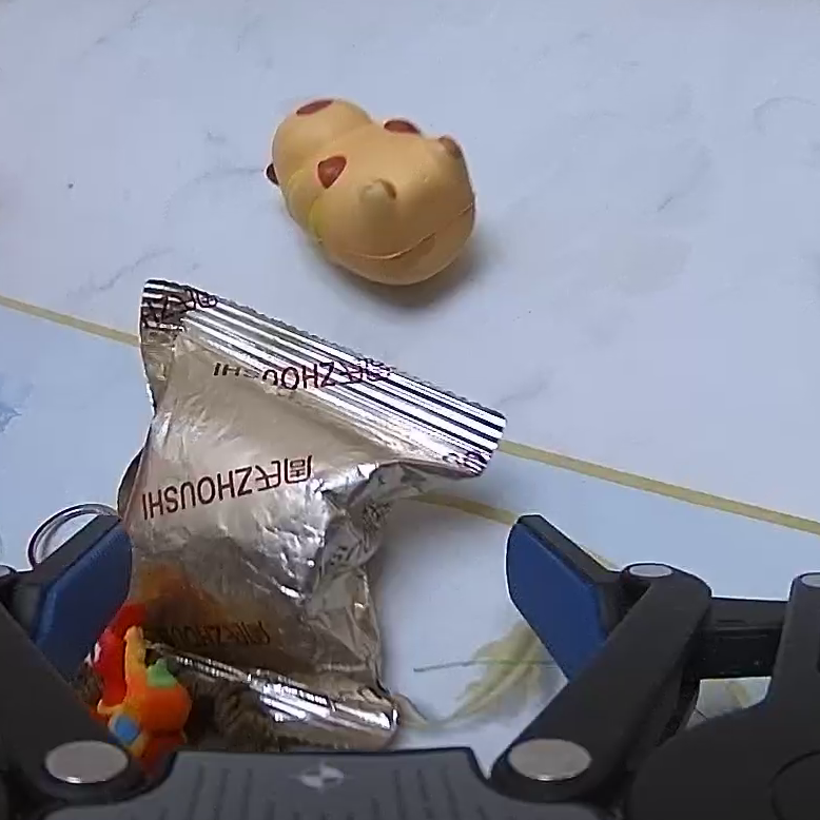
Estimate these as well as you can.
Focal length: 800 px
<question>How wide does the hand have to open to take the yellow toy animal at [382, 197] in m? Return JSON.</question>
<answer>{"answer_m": 0.047}</answer>
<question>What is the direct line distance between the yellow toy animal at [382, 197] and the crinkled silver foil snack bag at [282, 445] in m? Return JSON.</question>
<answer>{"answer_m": 0.079}</answer>
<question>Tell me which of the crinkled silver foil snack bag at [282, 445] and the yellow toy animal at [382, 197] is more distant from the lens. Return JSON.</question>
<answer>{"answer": "yellow toy animal"}</answer>
